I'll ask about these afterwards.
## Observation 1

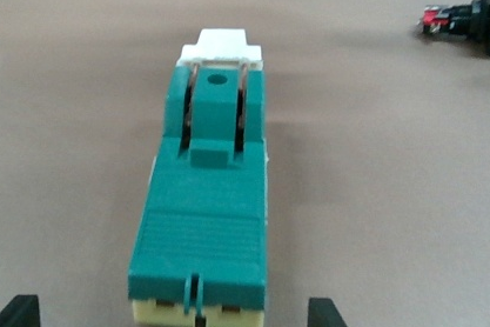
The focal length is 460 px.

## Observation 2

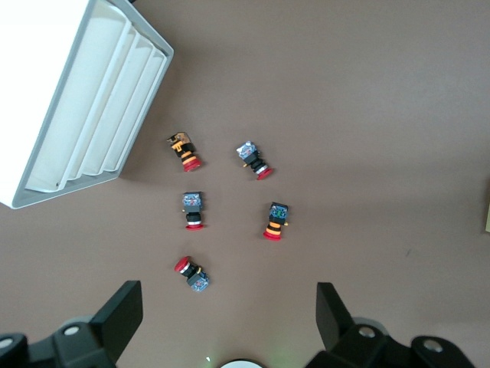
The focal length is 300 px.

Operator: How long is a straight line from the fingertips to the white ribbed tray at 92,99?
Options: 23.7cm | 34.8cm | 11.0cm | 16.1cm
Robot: 34.8cm
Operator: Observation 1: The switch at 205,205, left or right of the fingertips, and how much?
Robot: right 1.1cm
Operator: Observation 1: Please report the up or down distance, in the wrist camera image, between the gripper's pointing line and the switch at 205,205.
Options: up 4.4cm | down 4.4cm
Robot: up 4.4cm
